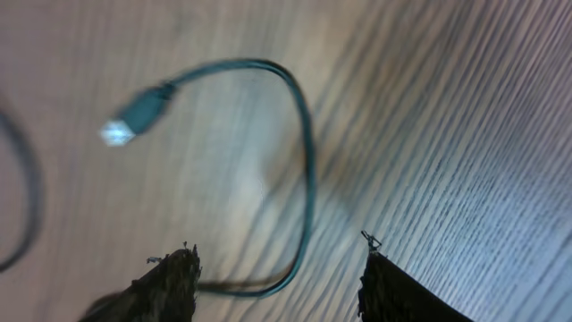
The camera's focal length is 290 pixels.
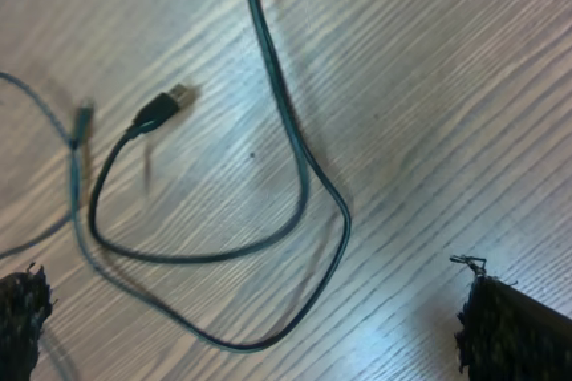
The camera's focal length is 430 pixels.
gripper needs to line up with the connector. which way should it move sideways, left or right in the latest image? Left
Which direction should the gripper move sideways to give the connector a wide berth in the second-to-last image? Right
